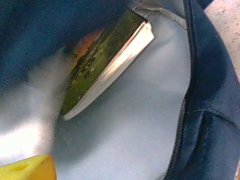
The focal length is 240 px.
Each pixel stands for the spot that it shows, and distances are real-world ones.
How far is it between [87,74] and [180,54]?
0.359ft

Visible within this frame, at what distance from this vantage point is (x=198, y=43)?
0.190 m

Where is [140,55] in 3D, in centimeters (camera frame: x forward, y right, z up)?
(30.0, 2.6, 4.3)

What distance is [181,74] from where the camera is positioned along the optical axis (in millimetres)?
266

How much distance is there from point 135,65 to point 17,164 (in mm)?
231

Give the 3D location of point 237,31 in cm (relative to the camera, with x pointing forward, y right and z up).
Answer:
(24.4, 12.4, 6.2)

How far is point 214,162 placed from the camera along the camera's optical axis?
0.542 feet

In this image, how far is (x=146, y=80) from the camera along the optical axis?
0.292 meters

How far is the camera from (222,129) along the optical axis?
0.555 feet

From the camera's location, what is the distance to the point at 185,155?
16.7cm

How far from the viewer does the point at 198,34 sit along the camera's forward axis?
194mm

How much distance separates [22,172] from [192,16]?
0.175m

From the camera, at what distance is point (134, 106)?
29.2 cm

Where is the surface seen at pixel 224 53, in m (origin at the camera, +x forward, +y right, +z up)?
(0.187, 0.084, 0.029)

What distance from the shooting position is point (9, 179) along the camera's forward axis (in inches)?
3.00
